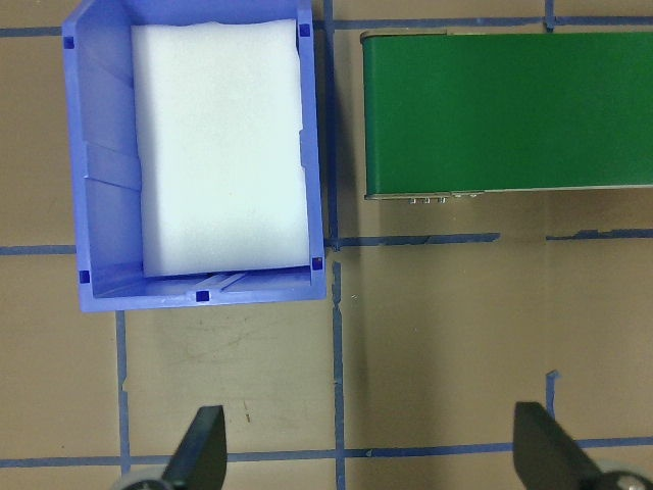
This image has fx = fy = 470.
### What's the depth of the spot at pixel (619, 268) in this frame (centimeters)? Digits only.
53.0

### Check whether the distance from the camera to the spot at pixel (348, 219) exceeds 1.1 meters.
No.

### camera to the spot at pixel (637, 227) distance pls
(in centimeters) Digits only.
52.9

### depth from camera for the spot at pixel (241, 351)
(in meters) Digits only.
0.531

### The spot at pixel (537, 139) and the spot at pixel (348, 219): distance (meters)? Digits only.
0.206

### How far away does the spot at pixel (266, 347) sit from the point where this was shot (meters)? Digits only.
0.531

